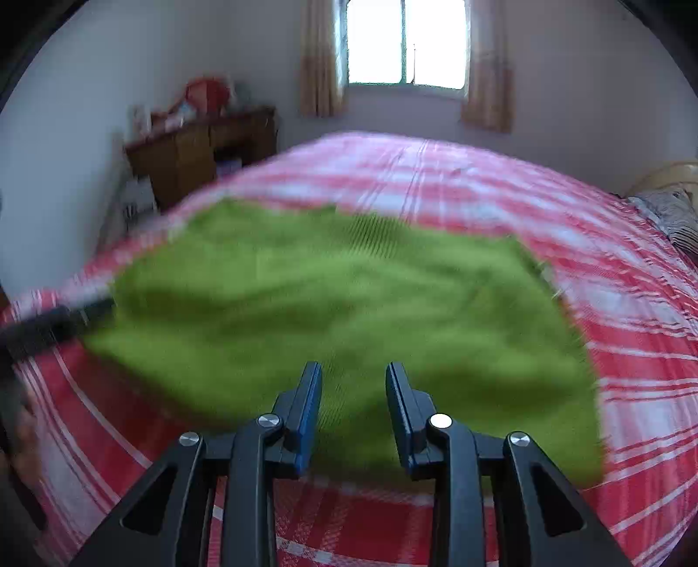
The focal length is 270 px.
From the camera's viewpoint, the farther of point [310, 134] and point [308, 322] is point [310, 134].
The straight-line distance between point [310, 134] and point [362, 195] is 79 inches.
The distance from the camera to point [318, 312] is 7 inches.
